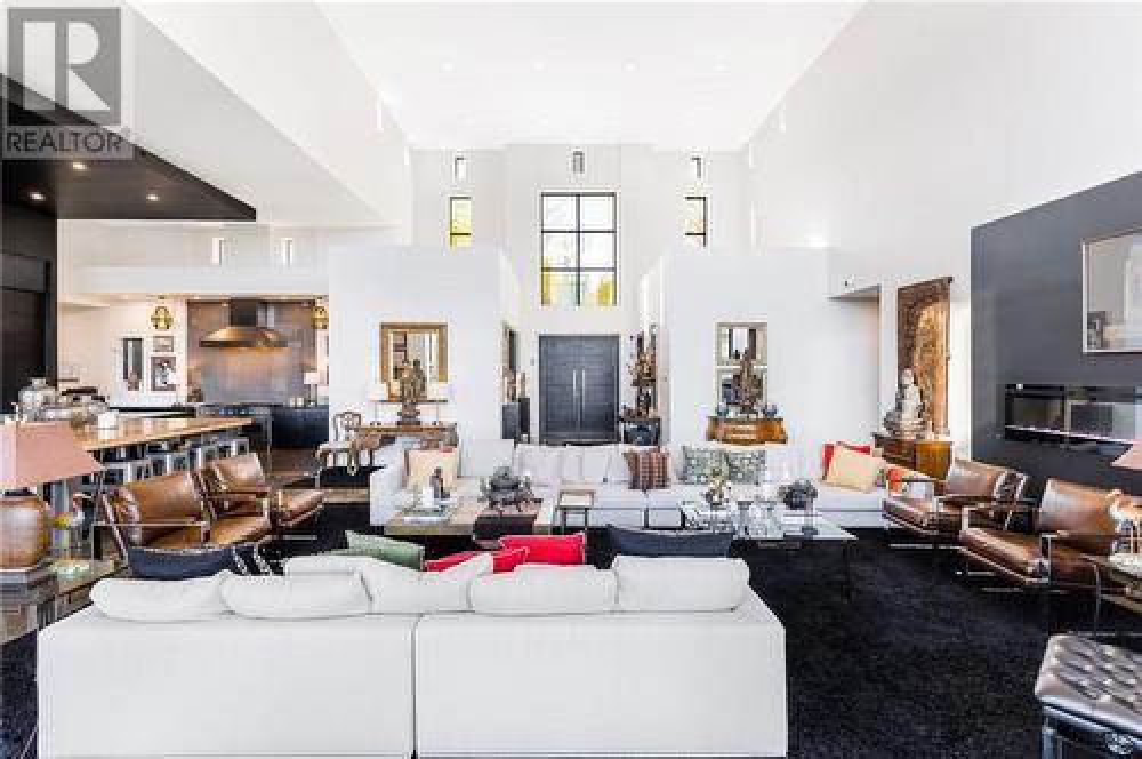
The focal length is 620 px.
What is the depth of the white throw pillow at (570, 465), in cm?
623.4
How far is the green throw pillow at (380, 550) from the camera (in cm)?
274.4
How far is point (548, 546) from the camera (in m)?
2.828
